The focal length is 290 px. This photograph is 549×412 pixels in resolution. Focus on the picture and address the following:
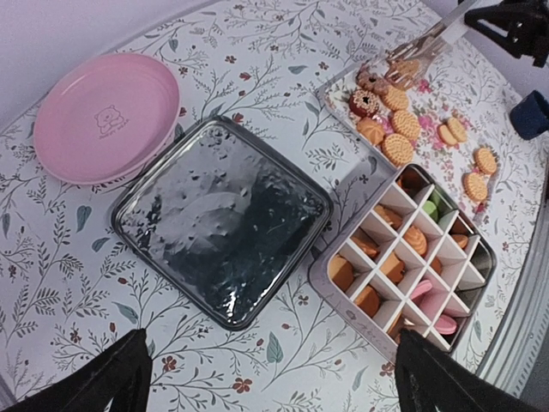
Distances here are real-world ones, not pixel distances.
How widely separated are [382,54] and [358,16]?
12.5 centimetres

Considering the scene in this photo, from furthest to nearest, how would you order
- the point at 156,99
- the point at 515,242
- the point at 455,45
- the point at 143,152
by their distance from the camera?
the point at 455,45 > the point at 515,242 > the point at 156,99 > the point at 143,152

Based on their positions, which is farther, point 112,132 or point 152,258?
point 112,132

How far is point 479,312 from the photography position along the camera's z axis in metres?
0.319

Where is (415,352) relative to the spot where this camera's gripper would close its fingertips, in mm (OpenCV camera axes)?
(46, -4, -16)

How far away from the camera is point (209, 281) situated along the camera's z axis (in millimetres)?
281

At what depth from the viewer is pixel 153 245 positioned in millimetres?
283

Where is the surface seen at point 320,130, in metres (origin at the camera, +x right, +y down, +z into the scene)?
(0.063, -0.093, 0.369)

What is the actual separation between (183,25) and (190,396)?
1.673 feet

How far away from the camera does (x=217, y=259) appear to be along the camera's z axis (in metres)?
0.290

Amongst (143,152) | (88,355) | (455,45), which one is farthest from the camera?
(455,45)

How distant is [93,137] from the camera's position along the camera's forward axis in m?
0.308

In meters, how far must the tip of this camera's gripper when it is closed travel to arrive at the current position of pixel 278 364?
0.206

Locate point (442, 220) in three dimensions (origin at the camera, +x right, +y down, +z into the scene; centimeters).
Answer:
(21.3, 2.3, 32.3)

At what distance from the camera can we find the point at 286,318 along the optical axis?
28.4 centimetres

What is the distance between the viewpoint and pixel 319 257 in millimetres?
312

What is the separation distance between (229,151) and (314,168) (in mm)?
103

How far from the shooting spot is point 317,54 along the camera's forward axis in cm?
42.1

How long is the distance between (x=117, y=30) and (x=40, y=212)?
29.3 centimetres

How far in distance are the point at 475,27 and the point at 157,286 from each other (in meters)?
0.441

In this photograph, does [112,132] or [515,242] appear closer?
[112,132]

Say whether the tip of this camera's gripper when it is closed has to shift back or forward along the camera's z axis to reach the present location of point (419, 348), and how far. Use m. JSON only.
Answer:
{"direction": "back", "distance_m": 0.017}

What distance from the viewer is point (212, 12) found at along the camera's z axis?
423 millimetres

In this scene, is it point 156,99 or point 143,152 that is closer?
point 143,152

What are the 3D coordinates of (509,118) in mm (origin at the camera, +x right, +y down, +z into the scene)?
(531, -186, 485)

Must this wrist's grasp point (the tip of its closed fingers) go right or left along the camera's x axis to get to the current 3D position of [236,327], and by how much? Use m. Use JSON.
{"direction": "left", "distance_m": 0.035}

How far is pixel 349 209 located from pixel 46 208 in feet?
1.186
